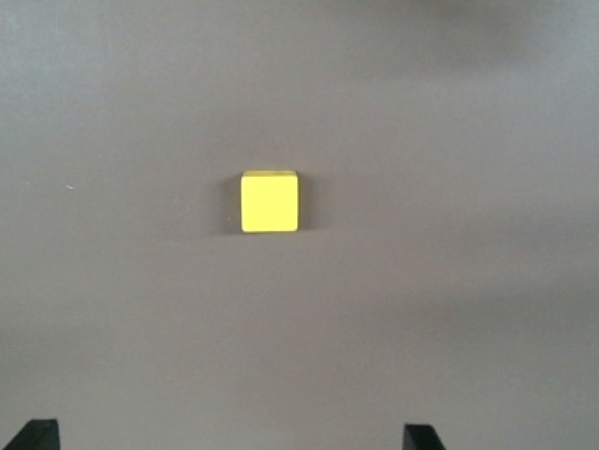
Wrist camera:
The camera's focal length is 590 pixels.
Along the camera's viewing axis, the point at (132, 189) is 55.3 centimetres out.
From the viewpoint of this photo, the block seen at (269, 201) is 51.5 centimetres away.
Looking through the camera, the point at (534, 74) is about 54.8 centimetres away.
The range from the camera to the point at (359, 24) is 53.0 centimetres.
The z-distance from the camera to the point at (110, 251) is 56.5 centimetres.
The estimated distance from the block seen at (269, 201) to the point at (359, 24) is 18.0 centimetres.
